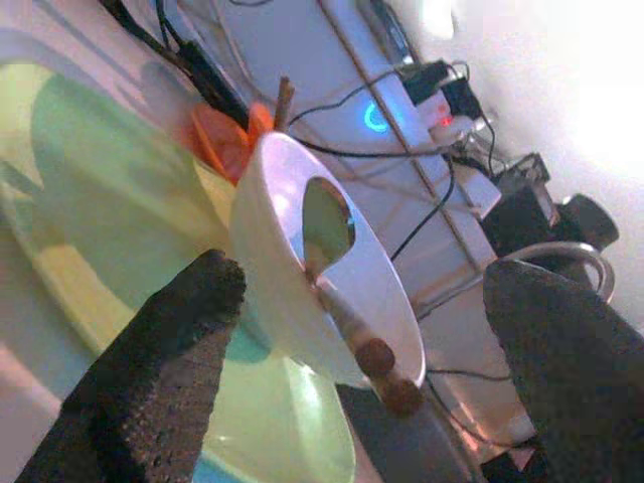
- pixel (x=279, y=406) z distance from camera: 0.214 meters
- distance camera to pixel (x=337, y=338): 0.169 meters
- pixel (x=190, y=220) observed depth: 0.241 meters
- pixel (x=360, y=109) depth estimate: 0.579 meters
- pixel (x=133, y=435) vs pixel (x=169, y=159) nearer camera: pixel (x=133, y=435)
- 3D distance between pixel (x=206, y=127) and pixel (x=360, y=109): 0.282 meters
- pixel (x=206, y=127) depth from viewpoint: 0.360 meters
